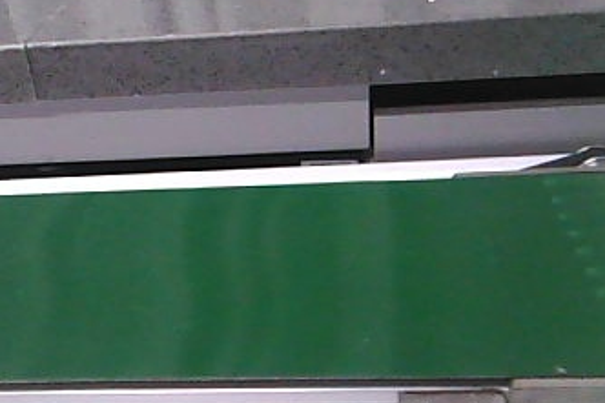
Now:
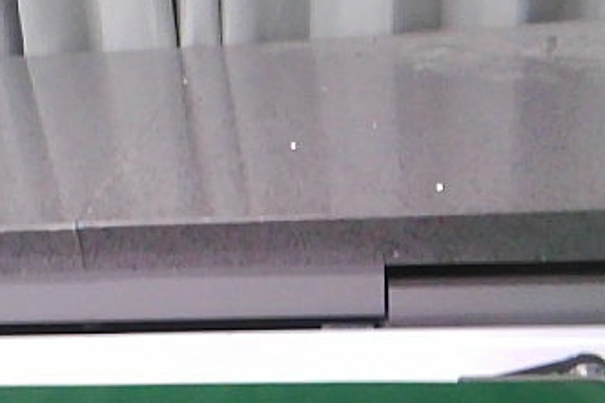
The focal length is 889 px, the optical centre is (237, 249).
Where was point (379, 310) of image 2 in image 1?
[364, 143]
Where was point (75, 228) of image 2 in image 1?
[24, 48]
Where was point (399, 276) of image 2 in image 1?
[386, 103]
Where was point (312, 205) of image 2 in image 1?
[290, 20]
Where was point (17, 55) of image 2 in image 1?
out of view
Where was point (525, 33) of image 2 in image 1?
out of view
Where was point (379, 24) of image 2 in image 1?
out of view
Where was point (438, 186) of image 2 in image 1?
out of view
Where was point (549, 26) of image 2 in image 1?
out of view
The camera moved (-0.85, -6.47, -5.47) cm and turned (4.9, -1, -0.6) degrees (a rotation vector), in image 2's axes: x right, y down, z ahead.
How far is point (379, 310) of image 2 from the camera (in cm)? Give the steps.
Match in image 1: (364, 143)
Lens distortion: small
Without the rotation = (364, 143) rotated by (-4.9, 1, 0.6) degrees = (380, 221)
Disparity in y = 221 - 310 = -89 px
Pixels from centre = 221 - 249 = -28 px
Depth = (focal length × move down - pixels from centre × move ahead) / disparity = (889 × (-6.47) - (-28) × (-5.47)) / (-89) = (-5751.83 - 153.16) / (-89) = -5904.99 / (-89) = 66.3 cm
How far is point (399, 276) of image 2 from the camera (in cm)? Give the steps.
Match in image 1: (386, 103)
Lens distortion: small
Without the rotation = (386, 103) rotated by (-4.9, 1, 0.6) degrees = (402, 181)
Disparity in y = 181 - 276 = -95 px
Pixels from centre = 181 - 249 = -68 px
Depth = (focal length × move down - pixels from centre × move ahead) / disparity = (889 × (-6.47) - (-68) × (-5.47)) / (-95) = (-5751.83 - 371.96) / (-95) = -6123.79 / (-95) = 64.5 cm
